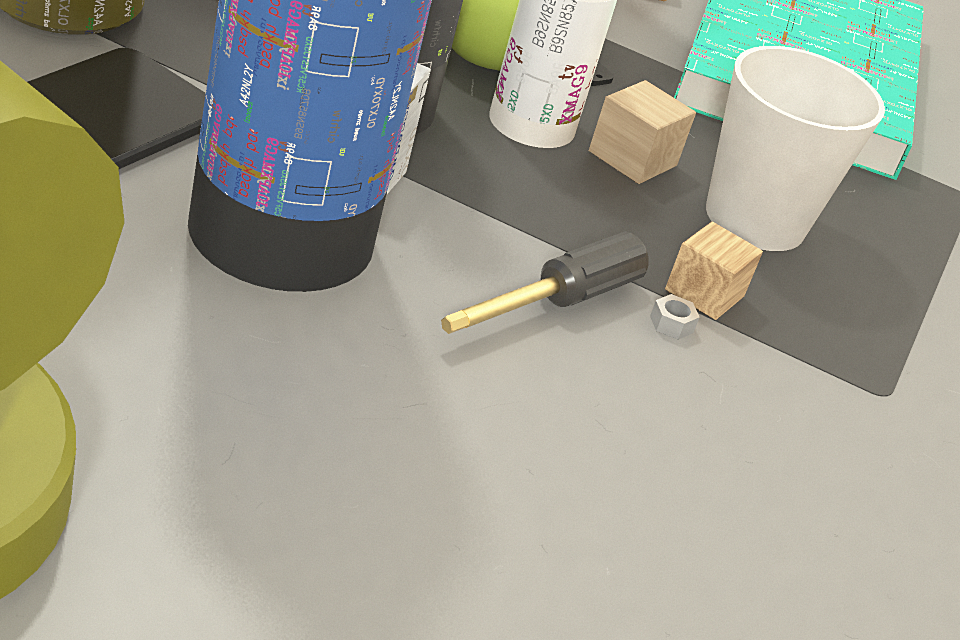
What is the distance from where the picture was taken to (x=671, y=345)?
2.468ft

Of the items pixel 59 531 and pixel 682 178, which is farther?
pixel 682 178

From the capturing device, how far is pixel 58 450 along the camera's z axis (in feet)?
1.843

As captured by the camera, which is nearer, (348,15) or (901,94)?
(348,15)

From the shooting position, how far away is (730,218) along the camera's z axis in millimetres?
831

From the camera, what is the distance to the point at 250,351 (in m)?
0.680

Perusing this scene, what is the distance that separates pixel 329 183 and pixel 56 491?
7.74 inches

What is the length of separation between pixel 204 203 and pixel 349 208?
67 millimetres

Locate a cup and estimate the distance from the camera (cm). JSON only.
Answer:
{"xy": [785, 150], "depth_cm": 78.8}

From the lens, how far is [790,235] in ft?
2.723

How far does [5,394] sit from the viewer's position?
0.577 meters

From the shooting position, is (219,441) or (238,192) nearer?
(219,441)

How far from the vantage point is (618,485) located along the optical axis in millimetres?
667

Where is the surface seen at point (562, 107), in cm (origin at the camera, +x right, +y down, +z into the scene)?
(4.4, -11.4, 85.0)

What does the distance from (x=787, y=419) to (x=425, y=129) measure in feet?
0.840

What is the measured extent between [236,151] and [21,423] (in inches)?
6.62

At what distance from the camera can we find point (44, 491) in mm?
546

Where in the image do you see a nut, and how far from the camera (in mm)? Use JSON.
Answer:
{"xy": [674, 316], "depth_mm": 753}

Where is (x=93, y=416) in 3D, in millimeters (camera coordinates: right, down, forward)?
(-153, 38, 629)
